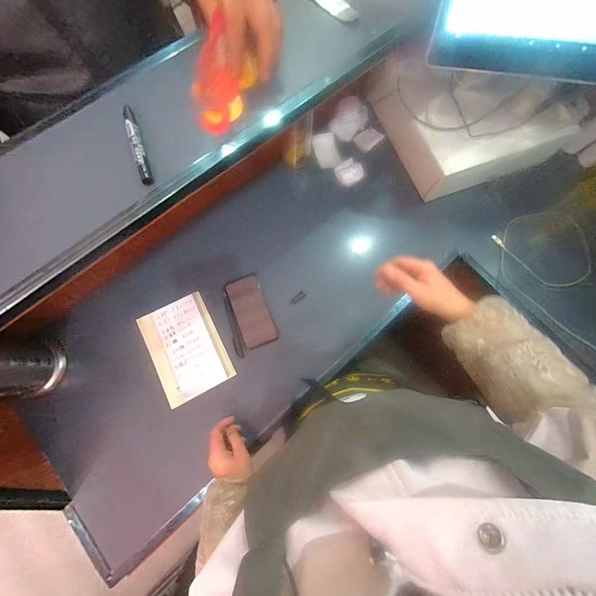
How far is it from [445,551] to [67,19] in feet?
2.112

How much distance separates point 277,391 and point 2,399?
1.583ft

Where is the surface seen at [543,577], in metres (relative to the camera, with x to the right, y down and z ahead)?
(0.103, 0.117, 0.115)

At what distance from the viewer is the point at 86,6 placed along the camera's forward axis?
365mm

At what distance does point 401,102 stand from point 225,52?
46.6cm

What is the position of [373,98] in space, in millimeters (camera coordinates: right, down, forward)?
(191, -505, 695)

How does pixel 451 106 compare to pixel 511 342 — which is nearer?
pixel 511 342

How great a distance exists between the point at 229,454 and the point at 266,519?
0.262m

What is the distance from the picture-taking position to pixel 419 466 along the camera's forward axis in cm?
21.0

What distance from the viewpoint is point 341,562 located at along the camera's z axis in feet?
0.588

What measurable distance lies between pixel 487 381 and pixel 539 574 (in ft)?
0.956

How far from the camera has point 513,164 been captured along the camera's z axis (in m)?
0.639

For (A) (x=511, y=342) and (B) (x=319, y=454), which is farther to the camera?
(A) (x=511, y=342)

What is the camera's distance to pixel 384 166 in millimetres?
660

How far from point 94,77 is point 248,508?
0.575 m

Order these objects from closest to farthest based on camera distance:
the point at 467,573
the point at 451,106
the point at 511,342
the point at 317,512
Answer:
the point at 467,573 < the point at 317,512 < the point at 511,342 < the point at 451,106

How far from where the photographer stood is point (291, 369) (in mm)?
578

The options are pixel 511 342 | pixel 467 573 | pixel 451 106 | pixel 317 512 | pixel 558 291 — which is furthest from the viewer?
pixel 558 291

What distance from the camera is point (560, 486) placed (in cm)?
17.1

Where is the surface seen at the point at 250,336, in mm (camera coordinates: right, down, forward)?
(-102, 83, 588)

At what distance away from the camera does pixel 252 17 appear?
1.027ft

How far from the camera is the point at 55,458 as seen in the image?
518 millimetres

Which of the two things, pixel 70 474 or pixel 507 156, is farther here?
pixel 507 156
